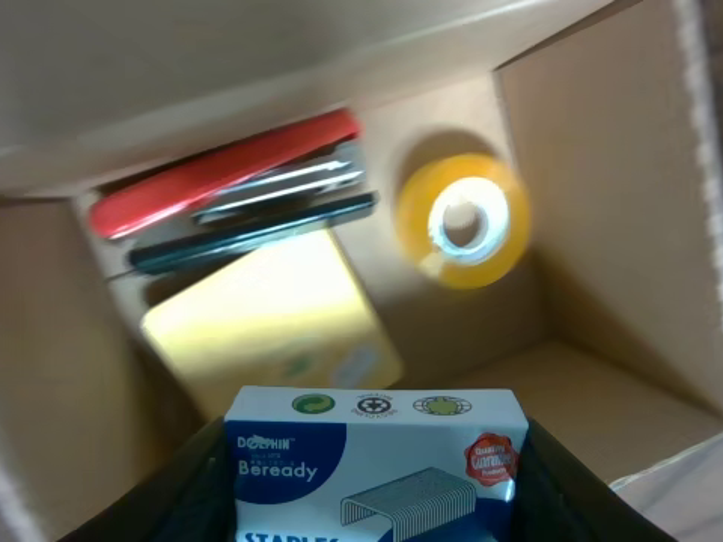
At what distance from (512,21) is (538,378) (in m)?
0.136

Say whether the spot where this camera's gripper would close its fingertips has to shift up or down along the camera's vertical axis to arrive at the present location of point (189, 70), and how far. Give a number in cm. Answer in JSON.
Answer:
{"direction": "up", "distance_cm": 7.5}

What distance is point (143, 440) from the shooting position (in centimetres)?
18.0

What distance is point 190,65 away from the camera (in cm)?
10.0

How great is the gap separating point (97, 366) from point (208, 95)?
110mm

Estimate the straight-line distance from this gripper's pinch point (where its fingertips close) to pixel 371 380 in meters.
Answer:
0.111

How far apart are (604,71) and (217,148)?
0.129 meters

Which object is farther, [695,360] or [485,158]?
[485,158]

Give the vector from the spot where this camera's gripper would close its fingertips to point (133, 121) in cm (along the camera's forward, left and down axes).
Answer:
(0.7, 4.8, -6.5)

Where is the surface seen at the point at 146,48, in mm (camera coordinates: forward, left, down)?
(98, 43, -45)

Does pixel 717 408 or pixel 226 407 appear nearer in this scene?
pixel 717 408

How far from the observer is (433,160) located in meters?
0.209

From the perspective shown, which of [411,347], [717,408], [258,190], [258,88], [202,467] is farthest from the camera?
[411,347]

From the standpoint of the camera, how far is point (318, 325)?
0.200 metres

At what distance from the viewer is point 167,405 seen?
0.204 metres

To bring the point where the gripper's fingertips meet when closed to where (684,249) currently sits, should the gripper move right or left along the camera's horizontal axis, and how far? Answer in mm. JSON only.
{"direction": "right", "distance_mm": 92}

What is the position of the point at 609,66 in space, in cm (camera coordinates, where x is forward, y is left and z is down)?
(14.1, -7.3, -6.0)

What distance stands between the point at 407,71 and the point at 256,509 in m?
0.125

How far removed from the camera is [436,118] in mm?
208

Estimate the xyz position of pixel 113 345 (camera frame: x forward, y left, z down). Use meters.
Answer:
(0.183, 0.093, 0.028)

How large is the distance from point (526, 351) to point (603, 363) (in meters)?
0.040

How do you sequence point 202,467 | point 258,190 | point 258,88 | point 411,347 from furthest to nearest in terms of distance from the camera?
point 411,347 → point 258,190 → point 258,88 → point 202,467

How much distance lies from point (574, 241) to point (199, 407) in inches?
6.34

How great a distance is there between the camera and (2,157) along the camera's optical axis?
9.8cm

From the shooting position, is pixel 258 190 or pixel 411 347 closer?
pixel 258 190

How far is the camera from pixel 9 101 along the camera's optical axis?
9.5 cm

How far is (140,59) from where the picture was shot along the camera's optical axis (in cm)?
9.8
